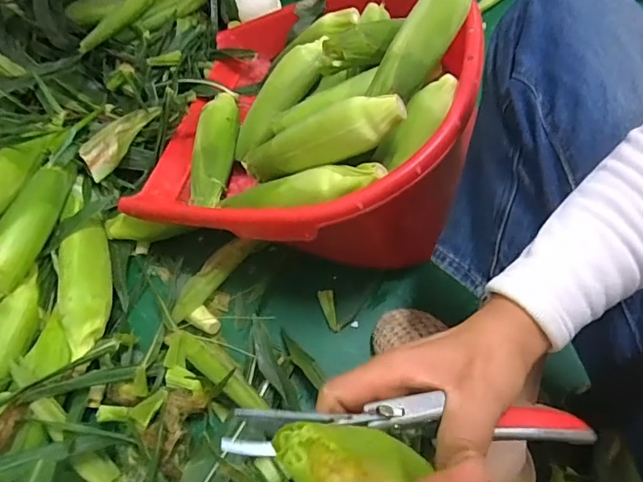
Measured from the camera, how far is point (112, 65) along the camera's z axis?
0.88 m

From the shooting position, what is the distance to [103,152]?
685 mm

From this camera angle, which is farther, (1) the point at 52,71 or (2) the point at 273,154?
(1) the point at 52,71

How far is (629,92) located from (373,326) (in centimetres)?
37.8

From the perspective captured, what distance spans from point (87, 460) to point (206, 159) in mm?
380

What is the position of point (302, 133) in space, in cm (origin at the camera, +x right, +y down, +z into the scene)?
(-1.9, -11.2, 50.1)

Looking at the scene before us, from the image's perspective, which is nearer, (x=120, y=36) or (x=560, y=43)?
(x=560, y=43)

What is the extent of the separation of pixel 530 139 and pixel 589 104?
47 millimetres

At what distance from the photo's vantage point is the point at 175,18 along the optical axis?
2.954ft

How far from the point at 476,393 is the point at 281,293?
1.433 ft

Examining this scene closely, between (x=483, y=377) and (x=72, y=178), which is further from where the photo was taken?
(x=72, y=178)

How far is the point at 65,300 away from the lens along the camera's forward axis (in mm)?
593

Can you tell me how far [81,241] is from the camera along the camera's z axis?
2.055ft

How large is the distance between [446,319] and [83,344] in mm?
446

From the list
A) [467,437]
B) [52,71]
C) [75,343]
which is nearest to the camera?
[467,437]

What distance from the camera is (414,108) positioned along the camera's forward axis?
506mm

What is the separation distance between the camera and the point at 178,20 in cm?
91.2

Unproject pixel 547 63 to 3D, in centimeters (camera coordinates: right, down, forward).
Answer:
(16.8, -13.2, 35.1)

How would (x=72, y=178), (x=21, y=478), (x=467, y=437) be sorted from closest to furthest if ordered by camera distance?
(x=467, y=437)
(x=21, y=478)
(x=72, y=178)

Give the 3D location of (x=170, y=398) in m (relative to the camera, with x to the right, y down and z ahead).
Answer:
(-0.170, 0.177, 0.546)

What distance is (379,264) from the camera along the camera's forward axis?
24.05 inches

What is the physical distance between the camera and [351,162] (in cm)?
50.6

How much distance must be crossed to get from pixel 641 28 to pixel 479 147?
150 millimetres
